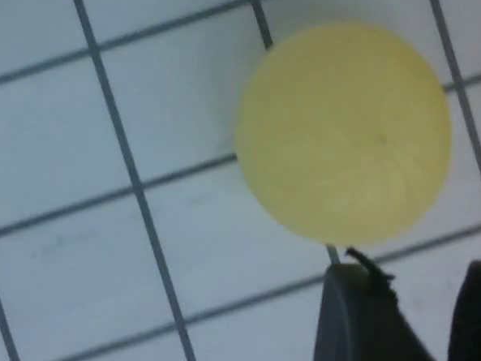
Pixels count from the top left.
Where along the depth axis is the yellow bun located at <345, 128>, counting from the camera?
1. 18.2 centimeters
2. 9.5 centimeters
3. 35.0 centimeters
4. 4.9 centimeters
1. 18.2 centimeters

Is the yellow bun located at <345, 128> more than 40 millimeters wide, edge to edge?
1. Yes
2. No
1. Yes

